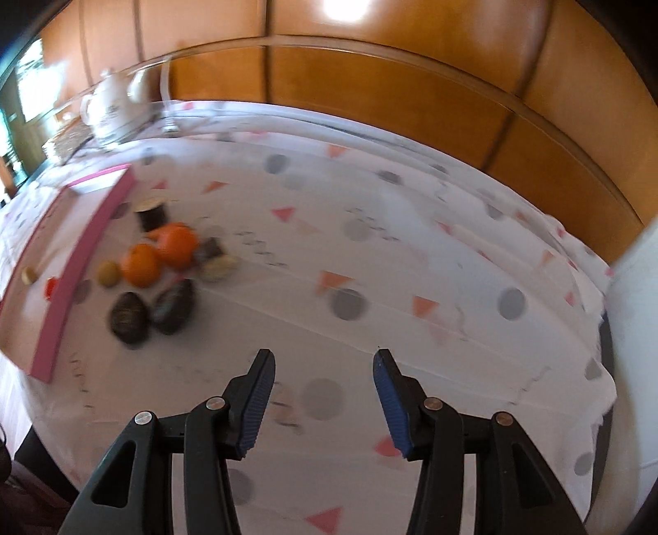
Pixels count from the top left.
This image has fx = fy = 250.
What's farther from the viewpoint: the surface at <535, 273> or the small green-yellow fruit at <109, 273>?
surface at <535, 273>
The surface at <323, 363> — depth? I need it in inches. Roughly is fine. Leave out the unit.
7
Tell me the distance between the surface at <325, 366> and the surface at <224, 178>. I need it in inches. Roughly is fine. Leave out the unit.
10
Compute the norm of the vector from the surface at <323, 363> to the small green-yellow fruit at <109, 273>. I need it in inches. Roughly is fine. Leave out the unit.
9
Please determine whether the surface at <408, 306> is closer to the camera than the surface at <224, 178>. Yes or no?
Yes.
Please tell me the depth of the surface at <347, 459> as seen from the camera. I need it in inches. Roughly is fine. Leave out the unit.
6
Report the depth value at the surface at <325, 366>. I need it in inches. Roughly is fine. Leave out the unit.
7
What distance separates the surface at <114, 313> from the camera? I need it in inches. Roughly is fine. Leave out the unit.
6
